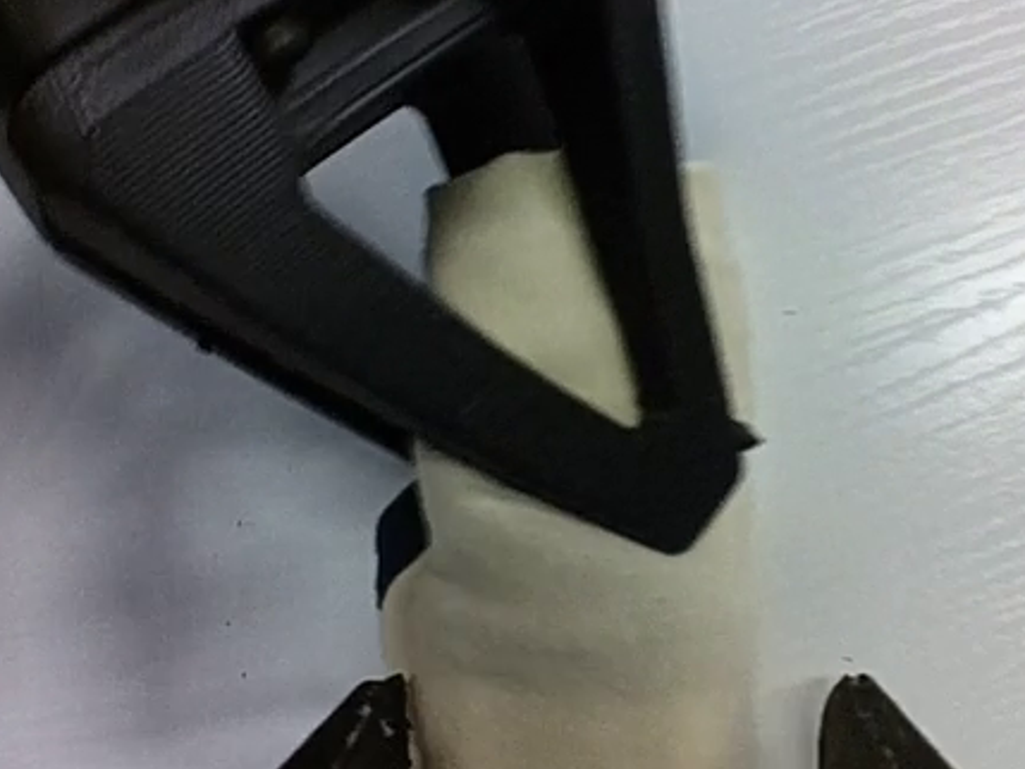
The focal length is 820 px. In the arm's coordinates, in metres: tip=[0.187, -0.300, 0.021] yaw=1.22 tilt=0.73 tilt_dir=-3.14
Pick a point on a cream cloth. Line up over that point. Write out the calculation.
Cream cloth: at (577, 660)
Where the gripper would land: (613, 725)
Error right in the picture ≈ -0.001 m
Error up in the picture ≈ 0.010 m
Picture right, in the arm's axes = (cos(yaw), sin(yaw)) = (cos(1.22), sin(1.22)) = (0.344, 0.939)
Picture up, in the arm's axes = (-sin(yaw), cos(yaw)) = (-0.939, 0.344)
Move = error right · picture right + error up · picture up = -0.001 · (0.344, 0.939) + 0.010 · (-0.939, 0.344) = (-0.010, 0.003) m
Target = tip + move = (0.187, -0.300) + (-0.010, 0.003) = (0.177, -0.297) m
Distance to move = √((-0.010)² + 0.003²) = 0.010 m
Lined up to begin with (within 0.02 m)? 0.010 < 0.02, so yes
